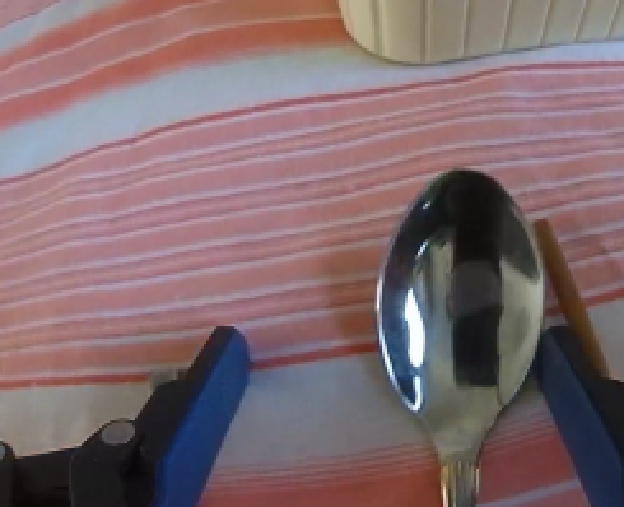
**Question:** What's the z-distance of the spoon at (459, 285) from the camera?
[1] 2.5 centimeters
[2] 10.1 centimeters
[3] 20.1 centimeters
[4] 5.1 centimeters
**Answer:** [2] 10.1 centimeters

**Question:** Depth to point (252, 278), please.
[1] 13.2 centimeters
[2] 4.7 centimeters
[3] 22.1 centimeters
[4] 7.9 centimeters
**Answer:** [1] 13.2 centimeters

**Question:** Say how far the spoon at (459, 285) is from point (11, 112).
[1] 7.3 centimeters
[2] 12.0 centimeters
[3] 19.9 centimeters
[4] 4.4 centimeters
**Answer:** [3] 19.9 centimeters

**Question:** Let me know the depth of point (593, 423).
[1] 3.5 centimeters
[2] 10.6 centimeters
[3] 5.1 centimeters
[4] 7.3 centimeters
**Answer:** [4] 7.3 centimeters

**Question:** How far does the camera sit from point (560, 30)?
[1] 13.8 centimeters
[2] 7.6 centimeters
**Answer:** [1] 13.8 centimeters

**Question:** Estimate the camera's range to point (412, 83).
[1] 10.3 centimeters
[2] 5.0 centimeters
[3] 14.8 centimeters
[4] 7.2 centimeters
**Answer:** [3] 14.8 centimeters

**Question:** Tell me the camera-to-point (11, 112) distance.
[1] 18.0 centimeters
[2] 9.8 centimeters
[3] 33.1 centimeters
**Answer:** [1] 18.0 centimeters

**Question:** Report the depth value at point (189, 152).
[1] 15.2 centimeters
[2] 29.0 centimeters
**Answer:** [1] 15.2 centimeters

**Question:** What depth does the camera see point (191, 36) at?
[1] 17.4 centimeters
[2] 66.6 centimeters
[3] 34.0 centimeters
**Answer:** [1] 17.4 centimeters

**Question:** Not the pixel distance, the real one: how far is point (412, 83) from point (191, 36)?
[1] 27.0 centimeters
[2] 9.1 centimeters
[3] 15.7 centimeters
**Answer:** [2] 9.1 centimeters

